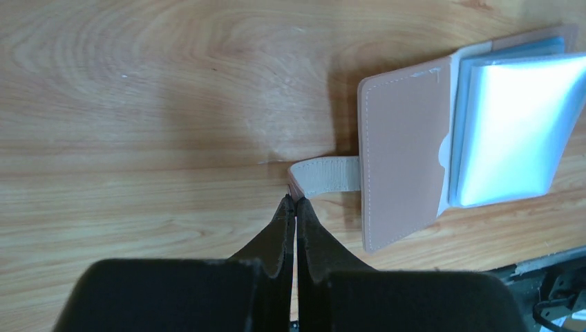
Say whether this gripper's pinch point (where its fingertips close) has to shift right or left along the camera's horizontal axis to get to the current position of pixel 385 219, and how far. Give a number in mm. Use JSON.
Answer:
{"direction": "right", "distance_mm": 53}

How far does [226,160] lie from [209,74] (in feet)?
0.135

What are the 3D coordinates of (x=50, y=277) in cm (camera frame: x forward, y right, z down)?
(14.0, -11.7, 5.1)

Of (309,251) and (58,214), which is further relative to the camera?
(58,214)

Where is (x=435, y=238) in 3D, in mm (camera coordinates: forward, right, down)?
(221, 102, 52)

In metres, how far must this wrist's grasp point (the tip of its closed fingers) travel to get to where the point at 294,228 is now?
0.045

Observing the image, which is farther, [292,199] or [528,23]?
[528,23]

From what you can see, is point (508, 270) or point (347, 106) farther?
point (508, 270)

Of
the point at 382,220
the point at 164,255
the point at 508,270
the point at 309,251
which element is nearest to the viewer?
the point at 309,251

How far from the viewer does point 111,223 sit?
14.0 centimetres

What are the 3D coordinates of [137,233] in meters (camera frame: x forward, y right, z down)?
(0.146, -0.079, 0.032)

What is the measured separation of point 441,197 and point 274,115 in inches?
4.95

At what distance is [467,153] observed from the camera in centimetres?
18.1

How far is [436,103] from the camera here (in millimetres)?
164

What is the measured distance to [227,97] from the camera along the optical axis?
0.448 ft

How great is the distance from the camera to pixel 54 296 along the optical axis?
14.4cm

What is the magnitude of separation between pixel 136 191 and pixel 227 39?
81mm

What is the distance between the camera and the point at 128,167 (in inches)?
5.26

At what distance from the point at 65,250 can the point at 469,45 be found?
0.235 meters

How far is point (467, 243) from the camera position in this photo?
23.5 cm

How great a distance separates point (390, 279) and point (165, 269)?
0.97 inches

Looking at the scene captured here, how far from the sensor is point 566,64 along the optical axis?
16.2 centimetres

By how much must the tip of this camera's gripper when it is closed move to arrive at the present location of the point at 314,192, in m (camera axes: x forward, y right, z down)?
(0.015, 0.010, -0.005)

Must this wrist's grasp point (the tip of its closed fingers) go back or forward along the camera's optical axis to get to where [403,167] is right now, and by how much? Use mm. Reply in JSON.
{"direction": "forward", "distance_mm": 19}

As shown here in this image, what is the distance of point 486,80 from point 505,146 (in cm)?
4.7

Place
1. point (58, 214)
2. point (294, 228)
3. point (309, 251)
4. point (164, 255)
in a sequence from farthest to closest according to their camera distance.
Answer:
1. point (164, 255)
2. point (58, 214)
3. point (294, 228)
4. point (309, 251)

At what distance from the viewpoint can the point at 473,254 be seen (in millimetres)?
243
